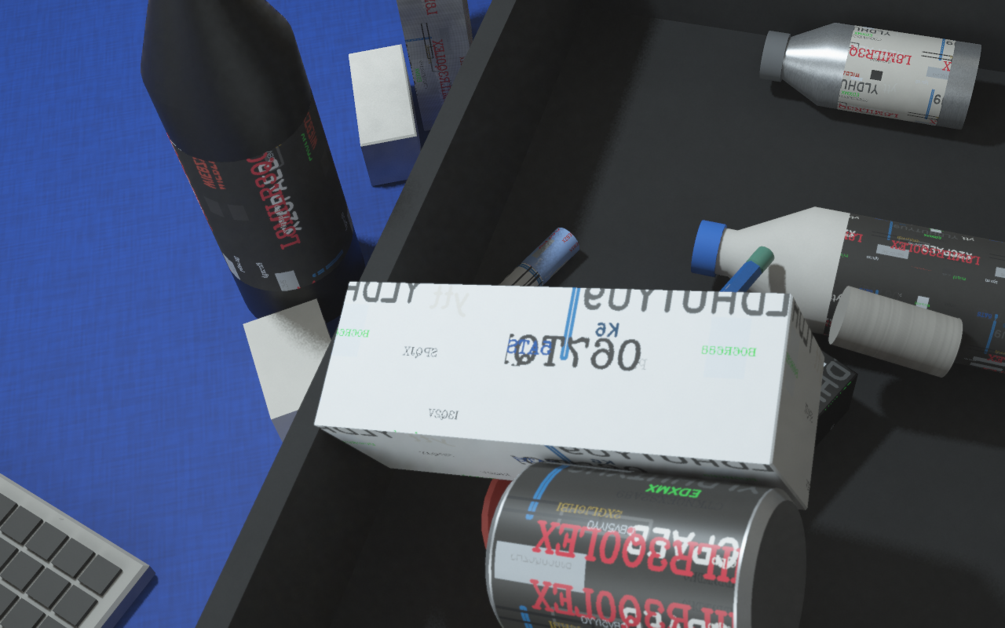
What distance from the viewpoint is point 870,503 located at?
645 millimetres

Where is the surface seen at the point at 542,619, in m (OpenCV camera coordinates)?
(0.016, 0.119, 0.492)

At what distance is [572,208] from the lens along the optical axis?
772 mm

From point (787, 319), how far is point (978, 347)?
205mm

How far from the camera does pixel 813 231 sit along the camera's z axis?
0.662 metres

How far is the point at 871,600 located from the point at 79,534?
0.406 meters

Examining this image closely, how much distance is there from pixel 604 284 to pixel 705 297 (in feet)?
0.765

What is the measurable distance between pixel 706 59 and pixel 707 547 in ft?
1.496

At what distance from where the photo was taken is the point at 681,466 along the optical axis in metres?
0.499

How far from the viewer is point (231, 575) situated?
52.9 centimetres

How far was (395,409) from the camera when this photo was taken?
1.784ft

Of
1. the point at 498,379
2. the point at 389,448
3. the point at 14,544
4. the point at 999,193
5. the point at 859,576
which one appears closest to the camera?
the point at 498,379

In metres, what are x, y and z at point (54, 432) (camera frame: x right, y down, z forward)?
(-0.255, 0.068, 0.720)

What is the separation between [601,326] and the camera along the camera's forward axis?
0.519m

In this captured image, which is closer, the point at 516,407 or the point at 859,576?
the point at 516,407

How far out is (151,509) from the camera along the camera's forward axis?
68.6 cm

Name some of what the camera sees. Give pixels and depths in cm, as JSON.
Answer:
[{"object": "bottle", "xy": [876, 71], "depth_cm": 75.2}]

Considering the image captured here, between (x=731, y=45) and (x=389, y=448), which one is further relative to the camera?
(x=731, y=45)
